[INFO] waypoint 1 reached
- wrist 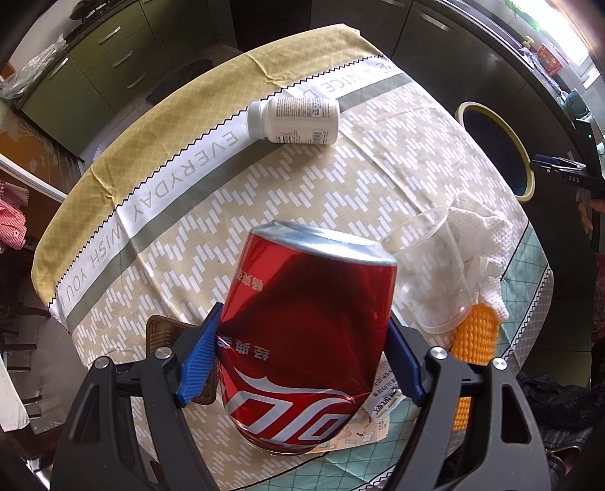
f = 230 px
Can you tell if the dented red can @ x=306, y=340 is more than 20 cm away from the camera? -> nope
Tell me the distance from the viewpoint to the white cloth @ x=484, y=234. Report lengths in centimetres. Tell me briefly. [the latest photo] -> Roughly 15.5 cm from the viewpoint.
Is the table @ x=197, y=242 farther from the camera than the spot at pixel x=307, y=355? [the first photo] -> yep
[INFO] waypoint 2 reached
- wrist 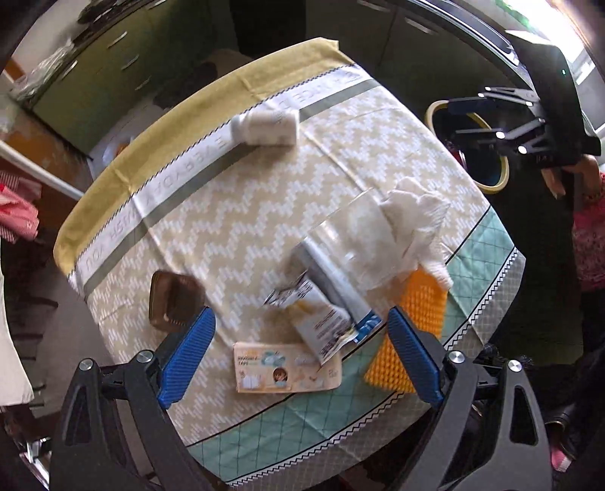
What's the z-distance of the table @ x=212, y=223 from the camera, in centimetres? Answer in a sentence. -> I'd say 26.6 cm.
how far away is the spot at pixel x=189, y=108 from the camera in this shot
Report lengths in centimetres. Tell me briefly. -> 27.8 cm, roughly.
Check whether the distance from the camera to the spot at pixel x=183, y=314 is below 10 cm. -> nope
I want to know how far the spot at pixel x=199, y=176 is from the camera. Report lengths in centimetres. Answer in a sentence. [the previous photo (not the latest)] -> I'd estimate 21.2 cm.
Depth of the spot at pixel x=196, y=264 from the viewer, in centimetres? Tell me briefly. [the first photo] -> Approximately 19.6 cm.
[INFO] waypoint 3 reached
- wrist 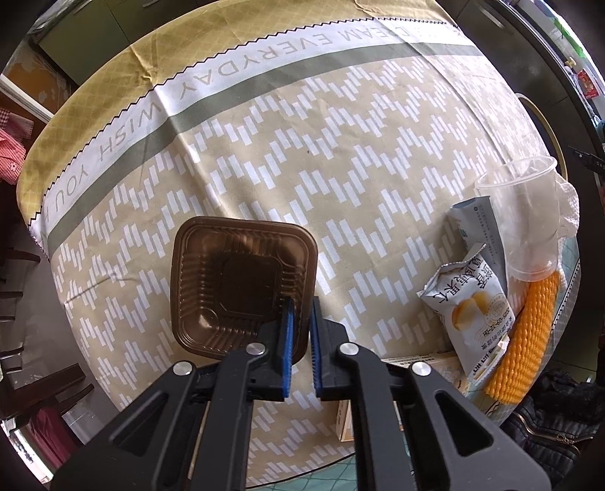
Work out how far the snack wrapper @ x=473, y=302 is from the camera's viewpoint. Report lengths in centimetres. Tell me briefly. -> 10.7 cm.
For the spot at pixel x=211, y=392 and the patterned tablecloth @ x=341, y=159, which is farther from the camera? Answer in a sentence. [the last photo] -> The patterned tablecloth @ x=341, y=159 is further.
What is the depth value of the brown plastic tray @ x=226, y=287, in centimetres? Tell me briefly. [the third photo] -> Maybe 12.8 cm.
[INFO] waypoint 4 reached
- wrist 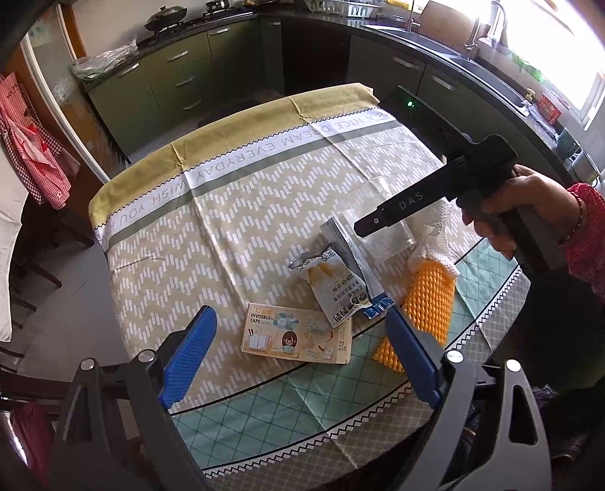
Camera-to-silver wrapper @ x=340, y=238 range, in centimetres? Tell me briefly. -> 26.1 cm, roughly.
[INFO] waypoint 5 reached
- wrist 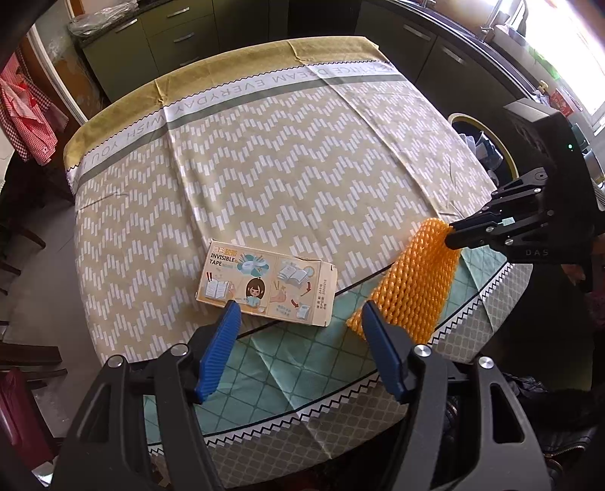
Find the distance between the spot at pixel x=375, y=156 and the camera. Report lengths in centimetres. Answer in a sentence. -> I'd say 25.5 cm.
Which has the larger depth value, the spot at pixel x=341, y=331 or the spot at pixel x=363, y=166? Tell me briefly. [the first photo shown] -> The spot at pixel x=363, y=166, I'd say.
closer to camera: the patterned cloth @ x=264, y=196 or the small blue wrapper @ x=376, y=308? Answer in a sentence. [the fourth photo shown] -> The small blue wrapper is closest.
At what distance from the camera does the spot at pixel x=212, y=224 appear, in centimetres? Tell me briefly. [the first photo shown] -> Around 20.3 cm.
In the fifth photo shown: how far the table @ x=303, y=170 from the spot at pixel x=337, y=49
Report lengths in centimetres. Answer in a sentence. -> My estimate is 32.1 cm.
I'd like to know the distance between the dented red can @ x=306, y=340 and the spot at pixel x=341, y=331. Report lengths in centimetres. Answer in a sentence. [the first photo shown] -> It comes to 1.3 cm.
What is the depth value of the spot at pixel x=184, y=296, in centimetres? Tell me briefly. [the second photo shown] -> Somewhere near 24.9 cm.
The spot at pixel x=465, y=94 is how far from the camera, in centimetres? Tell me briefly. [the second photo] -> About 48.6 cm from the camera.
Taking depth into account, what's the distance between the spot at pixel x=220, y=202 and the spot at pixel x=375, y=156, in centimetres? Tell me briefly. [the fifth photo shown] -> Around 18.5 cm.
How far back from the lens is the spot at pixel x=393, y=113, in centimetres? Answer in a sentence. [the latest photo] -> It's about 28.6 cm away.
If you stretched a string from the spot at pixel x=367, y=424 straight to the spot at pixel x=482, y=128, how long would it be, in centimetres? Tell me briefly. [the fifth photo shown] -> Straight line: 64.8 cm.
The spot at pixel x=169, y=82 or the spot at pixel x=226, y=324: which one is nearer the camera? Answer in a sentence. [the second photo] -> It looks like the spot at pixel x=226, y=324 is nearer.
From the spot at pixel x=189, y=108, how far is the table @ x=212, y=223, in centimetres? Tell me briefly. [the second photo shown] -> Around 19.2 cm.
